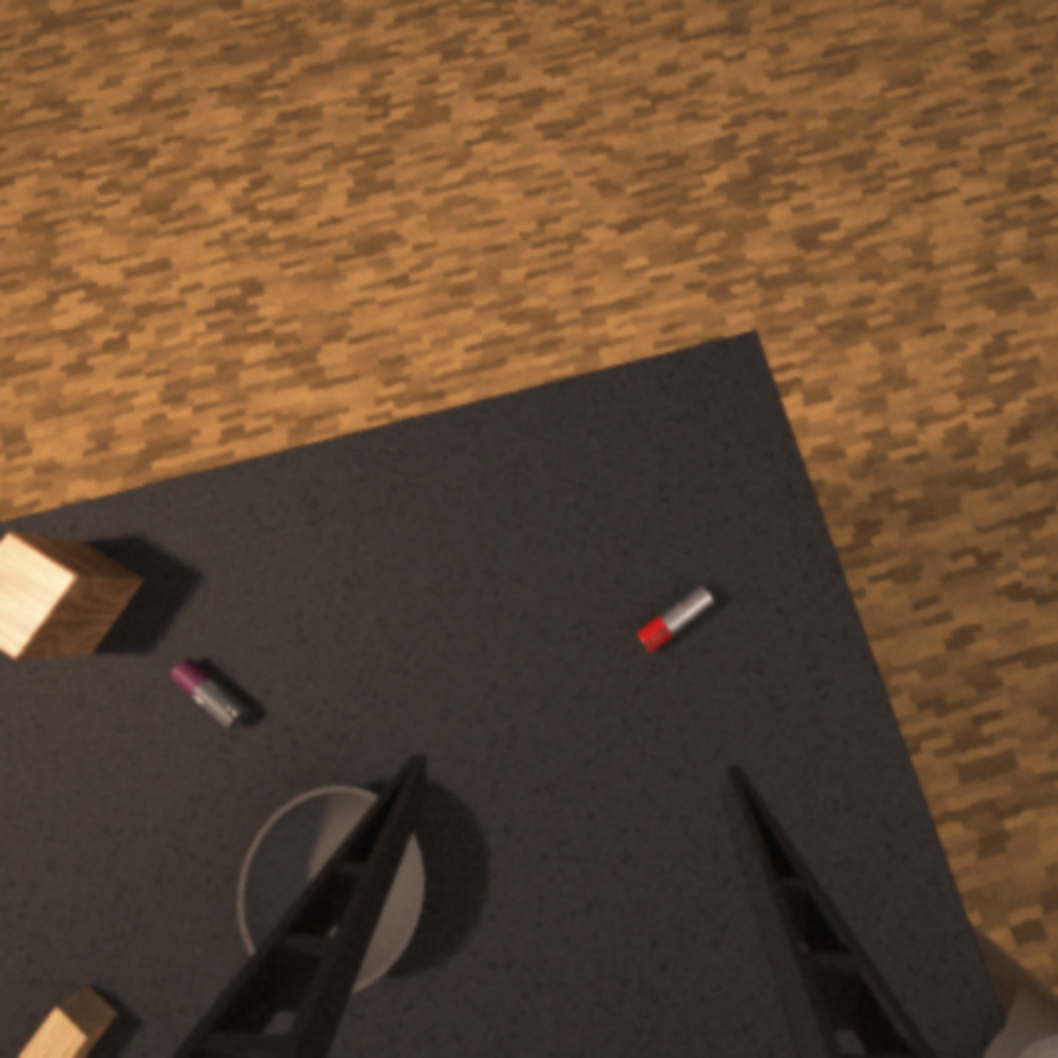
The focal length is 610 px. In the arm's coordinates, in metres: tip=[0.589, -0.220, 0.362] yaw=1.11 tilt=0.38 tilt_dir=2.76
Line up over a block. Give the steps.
Block: at (46, 597)
Going straight down, the gripper lands at: (594, 662)
Offset right in the image ≈ -0.308 m
Offset up in the image ≈ 0.028 m
Image right, in the arm's axes = (cos(yaw), sin(yaw)) = (cos(1.11), sin(1.11)) = (0.445, 0.896)
Image up, in the arm's axes = (-sin(yaw), cos(yaw)) = (-0.896, 0.445)
Move = offset right × image right + offset up × image up = -0.308 × (0.445, 0.896) + 0.028 × (-0.896, 0.445) = (-0.162, -0.264) m
Target = tip + move = (0.589, -0.220) + (-0.162, -0.264) = (0.427, -0.484) m
Length of the move = √((-0.162)² + (-0.264)²) = 0.310 m
Lined up before moving (within 0.02 m)? 0.310 ≥ 0.02, so no
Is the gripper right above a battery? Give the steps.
Battery: at (674, 617)
Going straight down, the gripper lands at: (594, 662)
Offset right in the image ≈ 0.048 m
Offset up in the image ≈ 0.028 m
Image right, in the arm's axes = (cos(yaw), sin(yaw)) = (cos(1.11), sin(1.11)) = (0.445, 0.896)
Image up, in the arm's axes = (-sin(yaw), cos(yaw)) = (-0.896, 0.445)
Move = offset right × image right + offset up × image up = 0.048 × (0.445, 0.896) + 0.028 × (-0.896, 0.445) = (-0.004, 0.055) m
Target = tip + move = (0.589, -0.220) + (-0.004, 0.055) = (0.585, -0.165) m
Length of the move = √((-0.004)² + 0.055²) = 0.055 m
Lined up (within 0.02 m)? 0.055 ≥ 0.02, so no
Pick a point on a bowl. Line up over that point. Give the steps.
Bowl: at (300, 857)
Going straight down, the gripper lands at: (594, 662)
Offset right in the image ≈ -0.165 m
Offset up in the image ≈ -0.112 m
Image right, in the arm's axes = (cos(yaw), sin(yaw)) = (cos(1.11), sin(1.11)) = (0.445, 0.896)
Image up, in the arm's axes = (-sin(yaw), cos(yaw)) = (-0.896, 0.445)
Move = offset right × image right + offset up × image up = -0.165 × (0.445, 0.896) + (-0.112) × (-0.896, 0.445) = (0.027, -0.198) m
Target = tip + move = (0.589, -0.220) + (0.027, -0.198) = (0.616, -0.418) m
Length of the move = √(0.027² + (-0.198)²) = 0.200 m
Lined up before moving (within 0.02 m)? 0.200 ≥ 0.02, so no
